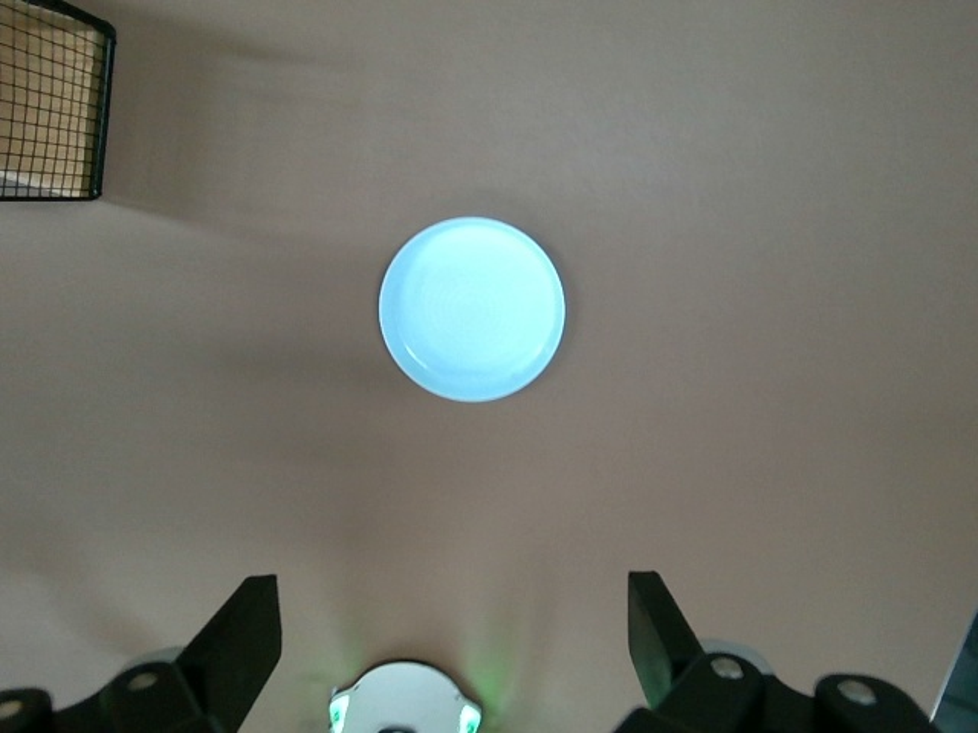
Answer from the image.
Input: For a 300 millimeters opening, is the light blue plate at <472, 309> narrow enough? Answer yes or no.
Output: yes
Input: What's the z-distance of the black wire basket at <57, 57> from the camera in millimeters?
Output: about 500 millimeters
